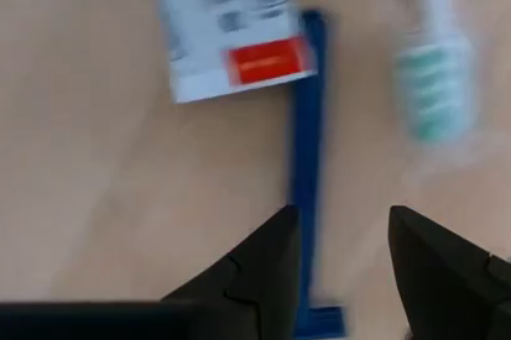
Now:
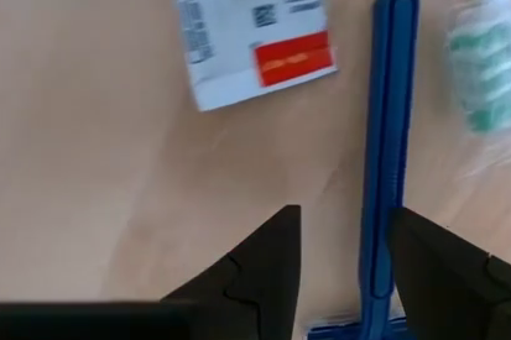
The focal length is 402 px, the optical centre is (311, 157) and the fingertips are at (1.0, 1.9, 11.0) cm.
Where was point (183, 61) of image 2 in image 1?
[165, 57]
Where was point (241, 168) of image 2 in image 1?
[209, 156]
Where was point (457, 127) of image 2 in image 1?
[402, 136]
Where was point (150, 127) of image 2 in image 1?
[128, 114]
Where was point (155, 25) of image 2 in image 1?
[140, 24]
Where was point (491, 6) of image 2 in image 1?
[430, 33]
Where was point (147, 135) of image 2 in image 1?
[128, 120]
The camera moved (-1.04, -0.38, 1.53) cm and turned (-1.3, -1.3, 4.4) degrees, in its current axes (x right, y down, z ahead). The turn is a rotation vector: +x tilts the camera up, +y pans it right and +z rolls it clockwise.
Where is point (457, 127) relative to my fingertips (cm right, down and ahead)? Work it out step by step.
In image 1: (402, 136)
Lens distortion: small
Without the rotation = (402, 136) rotated by (1.3, 1.3, -4.4) degrees = (410, 119)
Parallax in x = 410 - 457 = -47 px
Pixels from centre = 410 - 311 = 99 px
Depth = (focal length * move right - pixels from centre * move ahead) / parallax = (402 * (-1.04) - 99 * 1.53) / (-47) = (-418.08 - 151.47) / (-47) = -569.55 / (-47) = 12.1 cm
Right of the camera = (x - centre x) * depth / focal length = (457 - 311) * 12.1 / 402 = 4.4 cm
Down from the camera = (y - centre y) * depth / focal length = (127 - 157) * 12.1 / 402 = -0.9 cm
Offset = (right, down, depth) - fingertips = (4.4, -0.9, 12.1) - (1.0, 1.9, 11.0) = (3.4, -2.8, 1.1) cm
Between the fingers? no
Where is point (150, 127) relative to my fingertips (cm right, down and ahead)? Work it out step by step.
In image 1: (128, 114)
Lens distortion: small
Without the rotation = (128, 114) rotated by (1.3, 1.3, -4.4) degrees = (135, 119)
Parallax in x = 135 - 150 = -15 px
Pixels from centre = 135 - 311 = -176 px
Depth = (focal length * move right - pixels from centre * move ahead) / parallax = (402 * (-1.04) - (-176) * 1.53) / (-15) = (-418.08 - (-269.28)) / (-15) = -148.8 / (-15) = 9.9 cm
Right of the camera = (x - centre x) * depth / focal length = (150 - 311) * 9.9 / 402 = -4.0 cm
Down from the camera = (y - centre y) * depth / focal length = (127 - 157) * 9.9 / 402 = -0.7 cm
Offset = (right, down, depth) - fingertips = (-4.0, -0.7, 9.9) - (1.0, 1.9, 11.0) = (-5.0, -2.6, -1.1) cm
Between the fingers? no
